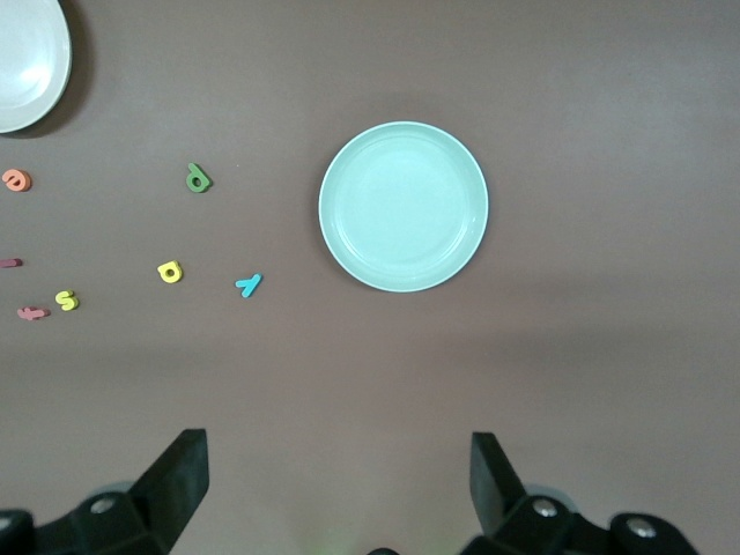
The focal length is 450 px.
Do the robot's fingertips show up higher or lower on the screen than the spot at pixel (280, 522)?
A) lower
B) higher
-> B
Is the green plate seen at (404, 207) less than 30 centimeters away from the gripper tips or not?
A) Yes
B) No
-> B
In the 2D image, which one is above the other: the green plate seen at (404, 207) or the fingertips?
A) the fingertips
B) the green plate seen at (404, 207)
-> B
